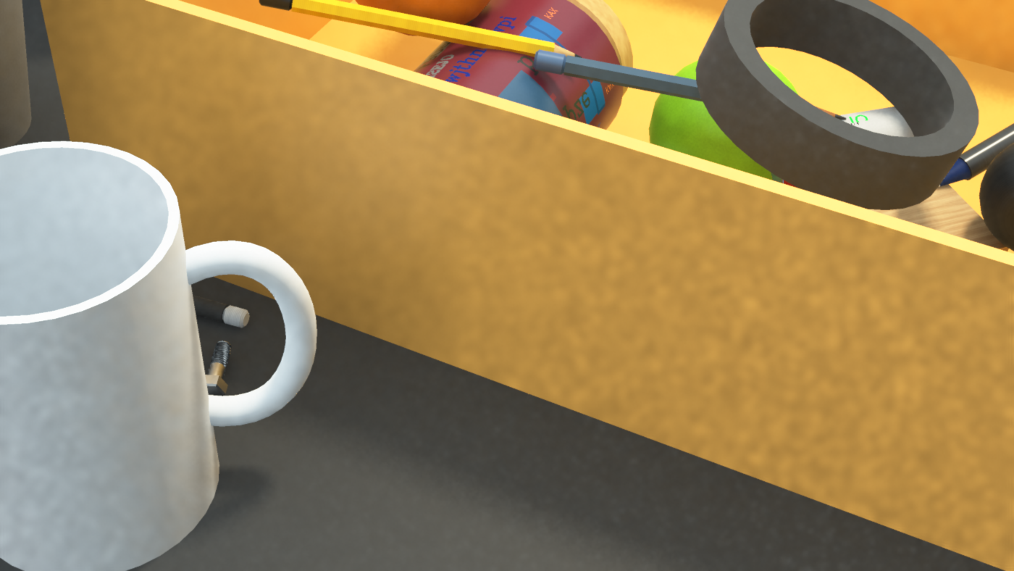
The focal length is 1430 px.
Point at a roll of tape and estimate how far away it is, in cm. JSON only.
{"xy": [819, 136], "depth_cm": 45.4}
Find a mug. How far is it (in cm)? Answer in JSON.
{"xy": [114, 359], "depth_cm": 39.9}
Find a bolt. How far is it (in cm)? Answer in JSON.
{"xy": [218, 369], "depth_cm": 51.2}
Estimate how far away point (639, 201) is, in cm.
44.0
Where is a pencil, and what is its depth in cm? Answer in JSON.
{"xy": [416, 25], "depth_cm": 53.1}
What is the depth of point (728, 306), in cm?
45.0
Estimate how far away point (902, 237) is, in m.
0.405
